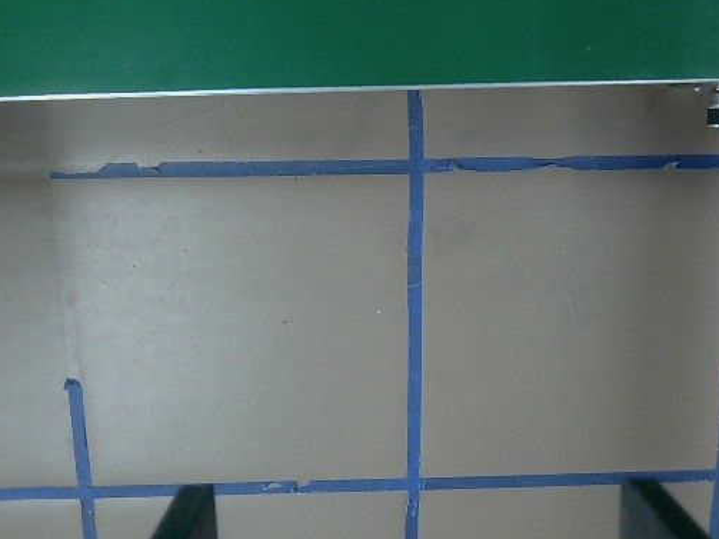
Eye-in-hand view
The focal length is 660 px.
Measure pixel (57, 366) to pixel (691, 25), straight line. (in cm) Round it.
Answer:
47 cm
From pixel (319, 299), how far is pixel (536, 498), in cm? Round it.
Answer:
23 cm
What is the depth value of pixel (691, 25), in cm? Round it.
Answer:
37 cm
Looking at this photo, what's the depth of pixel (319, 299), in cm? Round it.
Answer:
47 cm
